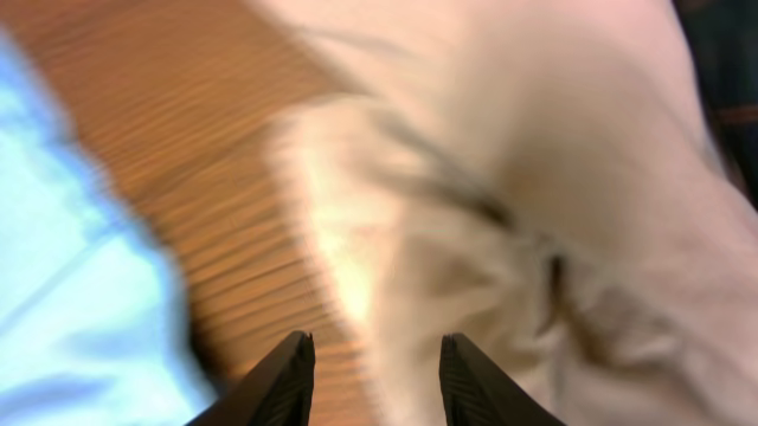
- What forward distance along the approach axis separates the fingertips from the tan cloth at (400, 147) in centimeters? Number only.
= 10.4
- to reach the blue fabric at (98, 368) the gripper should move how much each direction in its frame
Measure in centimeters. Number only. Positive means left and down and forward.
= (+18.1, +12.5, +11.0)
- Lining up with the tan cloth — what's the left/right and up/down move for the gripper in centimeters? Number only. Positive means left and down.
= (-1.1, -2.4)
